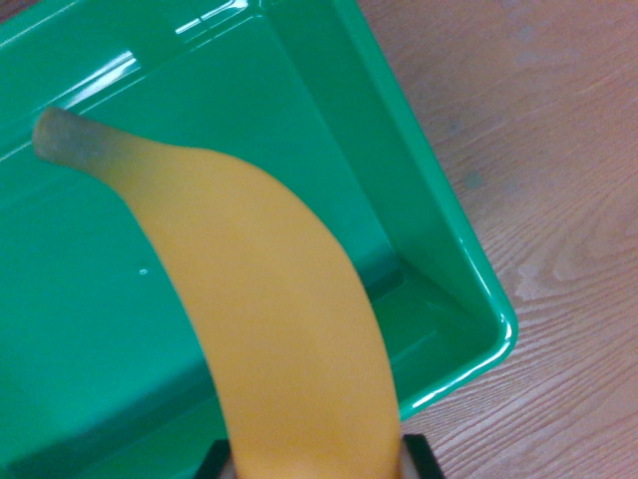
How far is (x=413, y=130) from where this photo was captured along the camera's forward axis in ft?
1.101

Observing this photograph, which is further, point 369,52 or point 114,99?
point 114,99

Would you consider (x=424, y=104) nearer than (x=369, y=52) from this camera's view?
No

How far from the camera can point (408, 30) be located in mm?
457

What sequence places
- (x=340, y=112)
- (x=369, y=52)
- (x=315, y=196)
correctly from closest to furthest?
(x=369, y=52), (x=340, y=112), (x=315, y=196)

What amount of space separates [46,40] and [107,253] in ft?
0.523

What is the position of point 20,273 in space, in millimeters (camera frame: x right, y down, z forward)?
(-217, 20, 441)

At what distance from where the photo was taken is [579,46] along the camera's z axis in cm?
47.6

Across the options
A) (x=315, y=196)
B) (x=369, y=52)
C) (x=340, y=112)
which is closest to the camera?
(x=369, y=52)

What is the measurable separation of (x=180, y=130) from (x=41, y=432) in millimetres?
249

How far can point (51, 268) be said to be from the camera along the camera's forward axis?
443 mm

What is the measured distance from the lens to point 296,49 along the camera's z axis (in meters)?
0.419

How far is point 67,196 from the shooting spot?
0.436 meters

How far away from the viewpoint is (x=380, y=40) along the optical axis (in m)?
0.456

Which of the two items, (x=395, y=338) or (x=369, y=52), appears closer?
(x=369, y=52)

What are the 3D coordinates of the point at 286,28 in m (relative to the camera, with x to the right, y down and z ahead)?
(-0.025, -0.147, 0.413)

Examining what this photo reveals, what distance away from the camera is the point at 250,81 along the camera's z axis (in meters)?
0.438

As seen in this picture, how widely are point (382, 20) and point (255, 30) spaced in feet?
0.312

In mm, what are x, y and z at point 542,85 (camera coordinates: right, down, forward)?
(170, -125, 477)

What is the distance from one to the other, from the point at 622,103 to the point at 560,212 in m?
0.097

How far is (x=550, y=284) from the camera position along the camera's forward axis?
19.93 inches

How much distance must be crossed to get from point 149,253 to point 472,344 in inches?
9.37

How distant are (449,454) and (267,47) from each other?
14.22 inches
